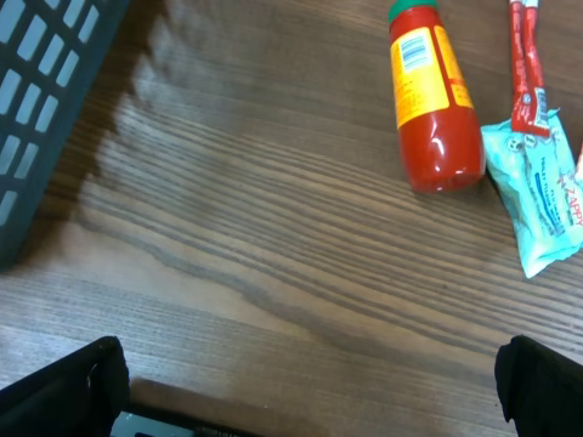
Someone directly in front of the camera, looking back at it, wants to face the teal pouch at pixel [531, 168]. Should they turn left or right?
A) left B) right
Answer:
A)
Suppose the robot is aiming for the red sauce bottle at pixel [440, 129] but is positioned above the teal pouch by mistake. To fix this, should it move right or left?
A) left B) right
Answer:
A)
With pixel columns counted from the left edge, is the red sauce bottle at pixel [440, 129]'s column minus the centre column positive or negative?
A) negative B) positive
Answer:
B)
